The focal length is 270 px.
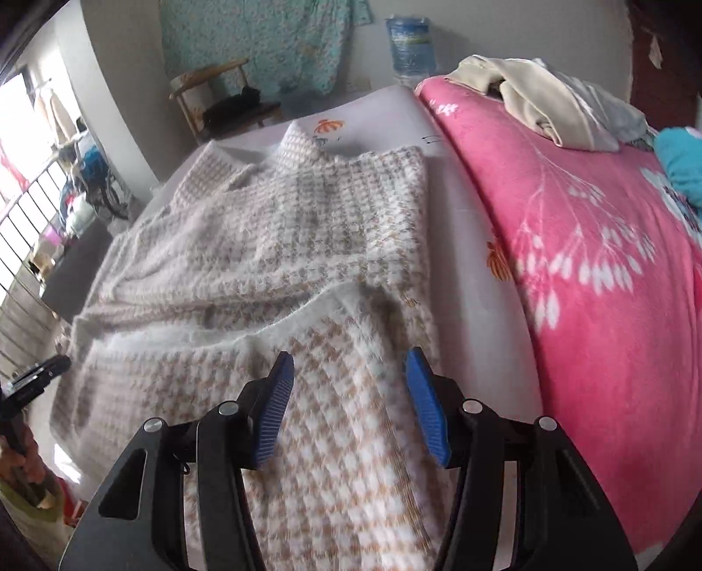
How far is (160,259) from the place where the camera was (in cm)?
25.2

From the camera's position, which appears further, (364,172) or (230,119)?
(230,119)

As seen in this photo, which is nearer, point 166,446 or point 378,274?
point 166,446

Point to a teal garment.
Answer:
(680, 163)

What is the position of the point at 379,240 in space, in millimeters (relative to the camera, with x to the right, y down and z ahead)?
(24, -38, 199)

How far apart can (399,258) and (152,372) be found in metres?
0.201

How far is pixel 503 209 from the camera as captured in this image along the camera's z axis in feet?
0.679

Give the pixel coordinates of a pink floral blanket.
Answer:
(592, 264)

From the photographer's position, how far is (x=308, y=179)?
10.50 inches

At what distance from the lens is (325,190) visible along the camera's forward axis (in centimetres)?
25.7

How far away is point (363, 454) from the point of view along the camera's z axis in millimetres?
117

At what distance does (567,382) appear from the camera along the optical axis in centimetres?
12.9

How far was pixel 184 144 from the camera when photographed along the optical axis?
4.397 ft

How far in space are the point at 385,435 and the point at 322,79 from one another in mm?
1768

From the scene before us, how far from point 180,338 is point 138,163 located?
1.611 meters

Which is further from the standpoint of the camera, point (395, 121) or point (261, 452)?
point (395, 121)

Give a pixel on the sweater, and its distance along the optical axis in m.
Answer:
[272, 246], 0.220 m

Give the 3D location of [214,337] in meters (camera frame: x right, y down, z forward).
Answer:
(-0.099, 0.034, 0.182)

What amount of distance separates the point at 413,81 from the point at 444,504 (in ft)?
5.354

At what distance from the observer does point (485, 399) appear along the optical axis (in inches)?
5.35
